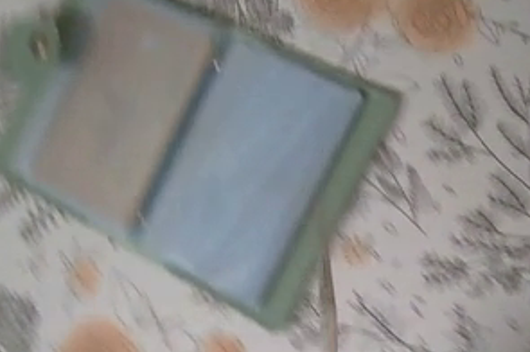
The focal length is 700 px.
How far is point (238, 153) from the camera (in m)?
0.287
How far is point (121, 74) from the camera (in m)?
0.300
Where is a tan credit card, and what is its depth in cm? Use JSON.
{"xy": [146, 58], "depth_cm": 29.8}
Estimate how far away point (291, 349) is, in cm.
28.7
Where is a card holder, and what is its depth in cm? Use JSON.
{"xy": [198, 139], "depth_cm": 29.1}
